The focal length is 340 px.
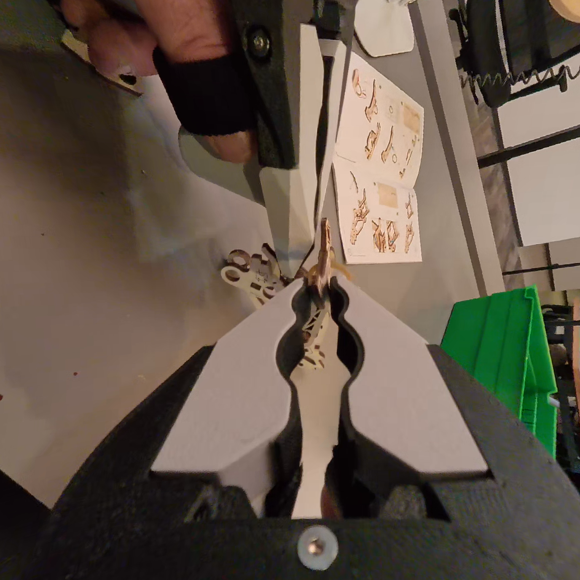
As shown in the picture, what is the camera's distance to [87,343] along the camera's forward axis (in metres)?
0.149

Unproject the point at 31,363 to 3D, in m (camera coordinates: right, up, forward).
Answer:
(-0.095, -0.028, 0.136)

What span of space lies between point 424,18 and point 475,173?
0.864 ft

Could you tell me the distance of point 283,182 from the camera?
0.130 m

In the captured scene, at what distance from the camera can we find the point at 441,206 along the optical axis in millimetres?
471

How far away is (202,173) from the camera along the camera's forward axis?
0.511ft

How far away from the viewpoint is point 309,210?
147mm

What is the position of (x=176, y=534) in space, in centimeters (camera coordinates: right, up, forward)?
(-1.7, -3.7, 5.0)

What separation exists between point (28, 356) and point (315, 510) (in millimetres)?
198

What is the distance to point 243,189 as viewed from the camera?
0.152 metres

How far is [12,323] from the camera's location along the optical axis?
5.27 inches

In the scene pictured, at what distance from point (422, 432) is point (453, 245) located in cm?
49.4

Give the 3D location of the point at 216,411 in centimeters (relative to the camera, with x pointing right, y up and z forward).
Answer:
(-1.6, -2.7, 7.5)

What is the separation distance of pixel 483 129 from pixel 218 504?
4333mm

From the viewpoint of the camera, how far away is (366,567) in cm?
4.4

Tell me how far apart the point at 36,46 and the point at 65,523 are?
0.576 feet

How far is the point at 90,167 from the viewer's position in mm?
160

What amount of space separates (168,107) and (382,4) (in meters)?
0.337
